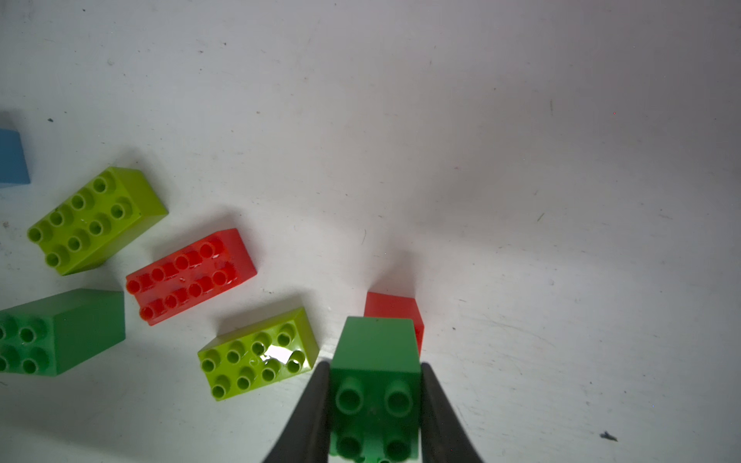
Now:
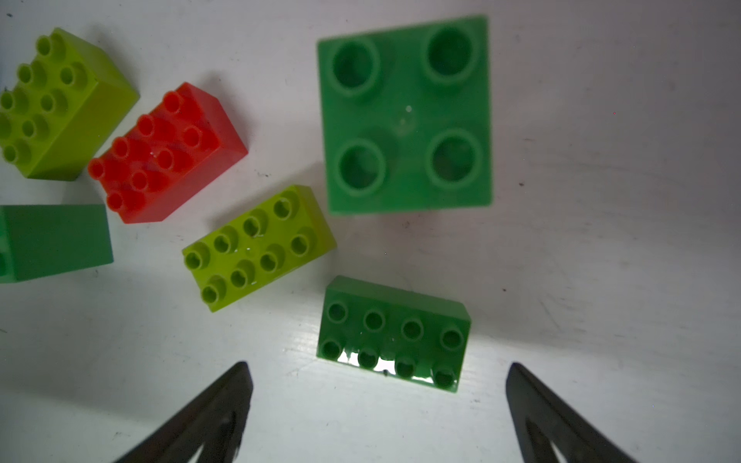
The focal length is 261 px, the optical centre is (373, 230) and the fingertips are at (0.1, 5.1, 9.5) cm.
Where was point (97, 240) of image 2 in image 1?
[115, 325]
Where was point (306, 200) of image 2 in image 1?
[301, 326]
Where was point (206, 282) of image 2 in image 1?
[214, 379]
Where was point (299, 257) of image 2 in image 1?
[292, 372]
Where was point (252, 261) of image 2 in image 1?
[254, 370]
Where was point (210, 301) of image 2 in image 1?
[218, 396]
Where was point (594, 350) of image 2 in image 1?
[488, 441]
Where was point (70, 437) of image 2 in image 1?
out of view
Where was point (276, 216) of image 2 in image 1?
[278, 344]
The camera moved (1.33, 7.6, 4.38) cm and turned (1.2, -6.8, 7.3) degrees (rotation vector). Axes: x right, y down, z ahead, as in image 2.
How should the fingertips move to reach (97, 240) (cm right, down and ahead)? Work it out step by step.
In image 1: (115, 325)
Lens distortion: small
With the camera's turn undone = (115, 325) rotated by (-1.2, 6.8, -7.3) degrees = (181, 349)
Parallax in y = 349 - 240 = 109 px
Pixels from centre = 349 - 230 = 119 px
Depth = (focal length · move down - pixels from centre · move ahead) / parallax = (261 · 7.6 - 119 · 4.38) / 109 = (1983.6 - 521.22) / 109 = 1462.38 / 109 = 13.4 cm
Right of the camera = (x - centre x) · depth / focal length = (97 - 373) · 13.4 / 261 = -14.2 cm
Down from the camera = (y - centre y) · depth / focal length = (240 - 230) · 13.4 / 261 = 0.5 cm
Offset = (right, down, depth) - fingertips = (-14.2, 0.5, 13.4) - (0.1, 5.1, 9.5) = (-14.3, -4.6, 3.9) cm
Between the fingers? no
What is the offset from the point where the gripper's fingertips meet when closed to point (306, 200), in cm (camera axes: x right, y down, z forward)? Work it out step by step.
In image 1: (301, 326)
Lens distortion: small
With the camera's turn undone = (301, 326) rotated by (-1.2, 6.8, -7.3) degrees = (346, 336)
Parallax in y = 336 - 200 = 136 px
Pixels from centre = 336 - 230 = 106 px
Depth = (focal length · move down - pixels from centre · move ahead) / parallax = (261 · 7.6 - 106 · 4.38) / 136 = (1983.6 - 464.28) / 136 = 1519.32 / 136 = 11.2 cm
Right of the camera = (x - centre x) · depth / focal length = (306 - 373) · 11.2 / 261 = -2.9 cm
Down from the camera = (y - centre y) · depth / focal length = (200 - 230) · 11.2 / 261 = -1.3 cm
Offset = (right, down, depth) - fingertips = (-2.9, -1.3, 11.2) - (0.1, 5.1, 9.5) = (-3.0, -6.4, 1.7) cm
Between the fingers? no
